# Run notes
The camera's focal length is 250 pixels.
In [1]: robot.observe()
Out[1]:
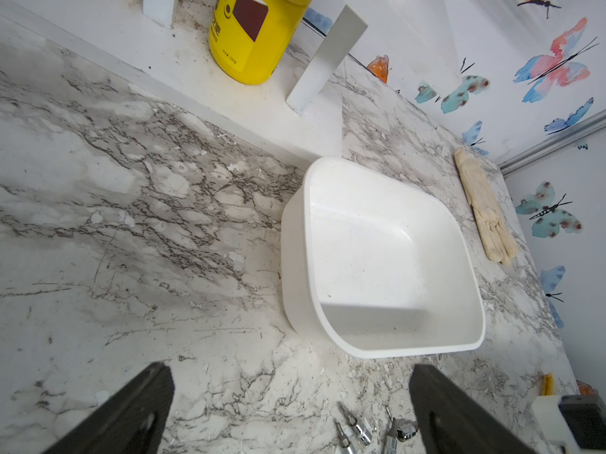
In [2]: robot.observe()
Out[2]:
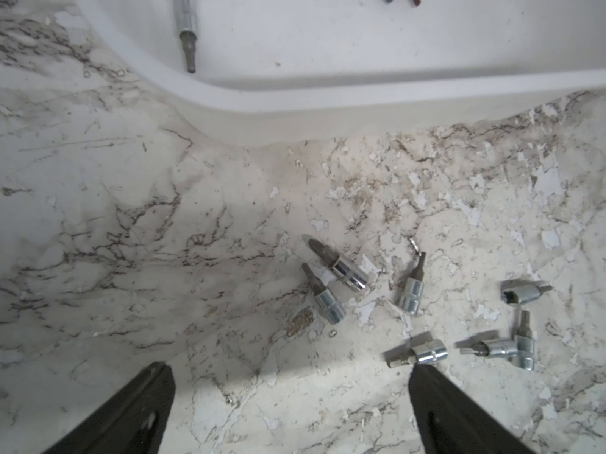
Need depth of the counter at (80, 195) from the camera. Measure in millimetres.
117 mm
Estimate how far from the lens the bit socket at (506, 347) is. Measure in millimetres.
159 mm
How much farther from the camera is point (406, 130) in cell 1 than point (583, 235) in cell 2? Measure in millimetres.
315 mm
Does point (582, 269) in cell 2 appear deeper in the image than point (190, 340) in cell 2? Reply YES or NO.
YES
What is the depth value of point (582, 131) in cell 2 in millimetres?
191 mm
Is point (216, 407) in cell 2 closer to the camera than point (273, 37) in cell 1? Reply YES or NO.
YES
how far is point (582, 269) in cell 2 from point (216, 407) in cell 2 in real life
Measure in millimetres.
252 mm
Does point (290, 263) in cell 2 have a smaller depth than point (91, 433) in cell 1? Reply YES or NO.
NO
